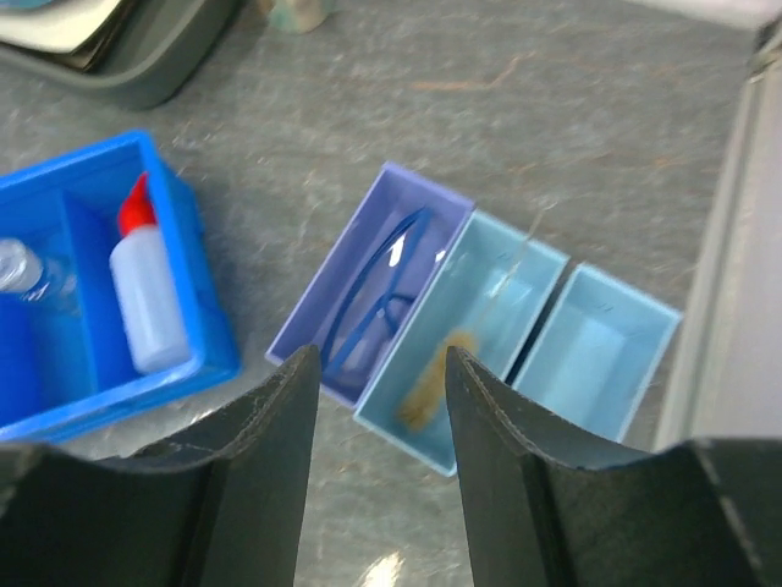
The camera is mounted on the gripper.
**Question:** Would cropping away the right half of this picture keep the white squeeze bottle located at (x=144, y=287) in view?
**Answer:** yes

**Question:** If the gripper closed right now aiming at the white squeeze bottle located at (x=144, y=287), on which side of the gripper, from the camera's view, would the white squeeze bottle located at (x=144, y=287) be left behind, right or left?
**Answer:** left

